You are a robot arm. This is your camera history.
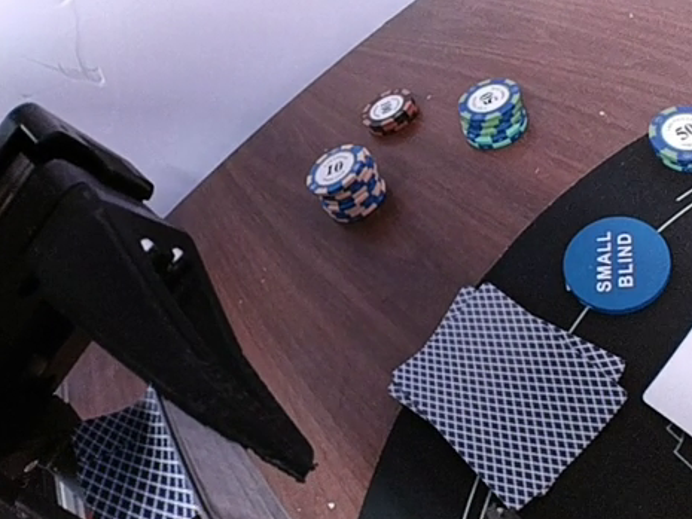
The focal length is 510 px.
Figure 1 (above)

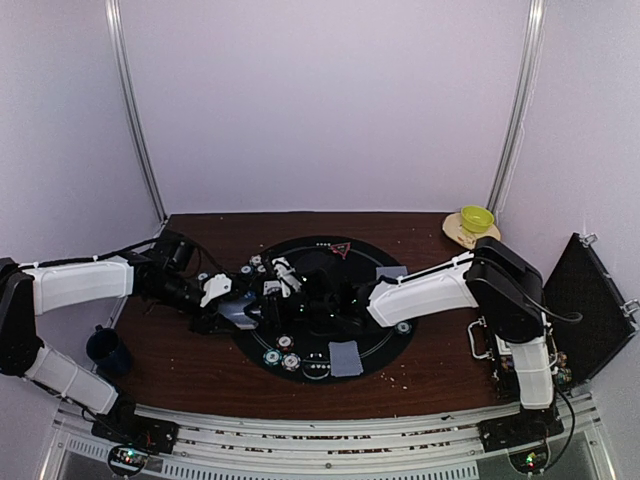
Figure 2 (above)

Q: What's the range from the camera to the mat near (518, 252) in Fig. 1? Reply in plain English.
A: Close to 231 mm.
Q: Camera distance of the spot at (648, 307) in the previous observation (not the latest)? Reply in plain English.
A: Its depth is about 181 mm.
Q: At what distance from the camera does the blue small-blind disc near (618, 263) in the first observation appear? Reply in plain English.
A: Around 196 mm.
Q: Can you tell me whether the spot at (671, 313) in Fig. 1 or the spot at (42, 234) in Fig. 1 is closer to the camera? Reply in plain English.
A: The spot at (42, 234) in Fig. 1 is closer to the camera.
